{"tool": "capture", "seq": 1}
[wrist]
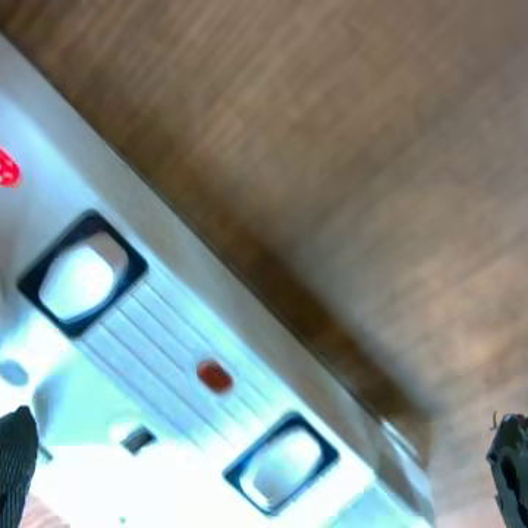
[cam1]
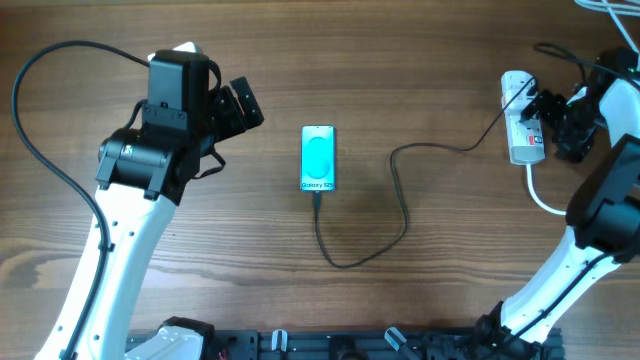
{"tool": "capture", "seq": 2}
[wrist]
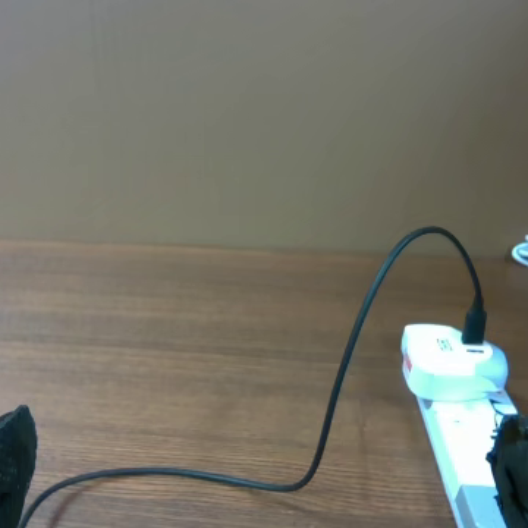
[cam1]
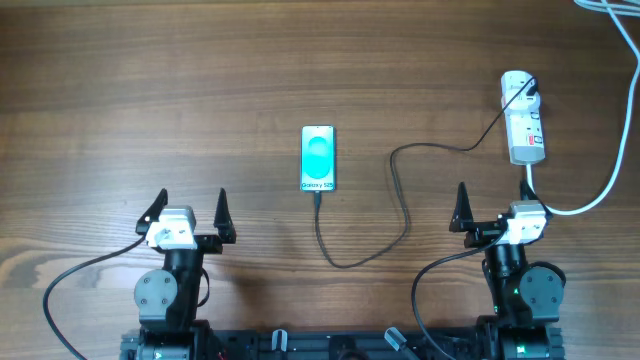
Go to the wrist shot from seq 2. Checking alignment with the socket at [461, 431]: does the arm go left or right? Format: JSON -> {"estimate": "right"}
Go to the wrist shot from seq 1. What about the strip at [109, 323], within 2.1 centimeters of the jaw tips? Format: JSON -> {"estimate": false}
